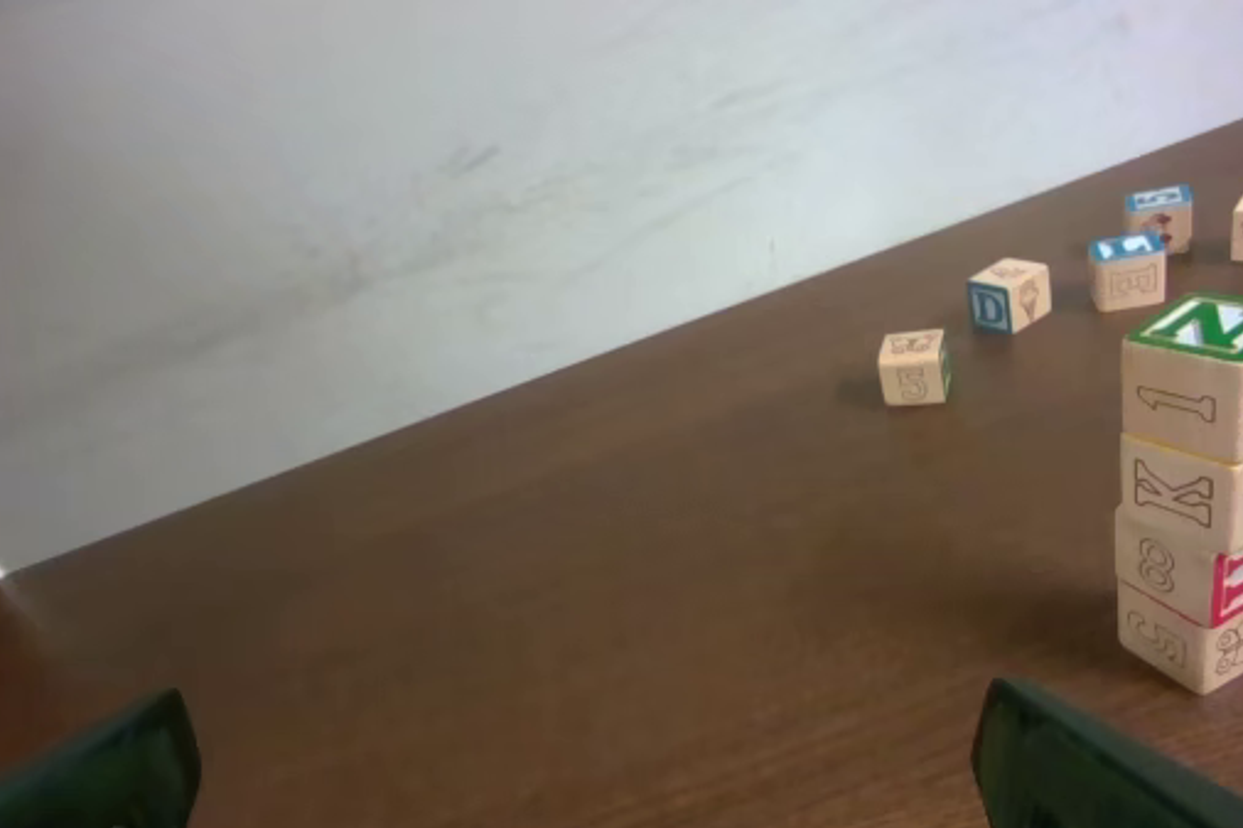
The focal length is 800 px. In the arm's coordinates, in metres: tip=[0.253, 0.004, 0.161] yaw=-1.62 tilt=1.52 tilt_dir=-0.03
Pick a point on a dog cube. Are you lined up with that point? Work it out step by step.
Dog cube: pixel (1219, 355)
Going straight down, the gripper lands: below the picture
Gap right in the picture ≈ 0.143 m
Gap up in the picture ≈ 0.111 m
Picture right, in the arm's axes = (cos(yaw), sin(yaw)) = (cos(-1.62), sin(-1.62)) = (-0.049, -0.999)
Picture up, in the arm's axes = (-sin(yaw), cos(yaw)) = (0.999, -0.049)
Move = gap right × picture right + gap up × picture up = 0.143 × (-0.049, -0.999) + 0.111 × (0.999, -0.049) = (0.104, -0.148) m
Target = tip + move = (0.253, 0.004) + (0.104, -0.148) = (0.357, -0.144) m
Distance to move = √(0.104² + (-0.148)²) = 0.181 m
Lined up (within 0.02 m)? 0.181 ≥ 0.02, so no
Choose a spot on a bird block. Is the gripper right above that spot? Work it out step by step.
Bird block: pixel (915, 357)
Going straight down, the gripper lands: below the picture
Gap right in the picture ≈ 0.127 m
Gap up in the picture ≈ 0.314 m
Picture right, in the arm's axes = (cos(yaw), sin(yaw)) = (cos(-1.62), sin(-1.62)) = (-0.049, -0.999)
Picture up, in the arm's axes = (-sin(yaw), cos(yaw)) = (0.999, -0.049)
Move = gap right × picture right + gap up × picture up = 0.127 × (-0.049, -0.999) + 0.314 × (0.999, -0.049) = (0.307, -0.142) m
Target = tip + move = (0.253, 0.004) + (0.307, -0.142) = (0.560, -0.138) m
Distance to move = √(0.307² + (-0.142)²) = 0.338 m
Lined up (within 0.02 m)? 0.338 ≥ 0.02, so no
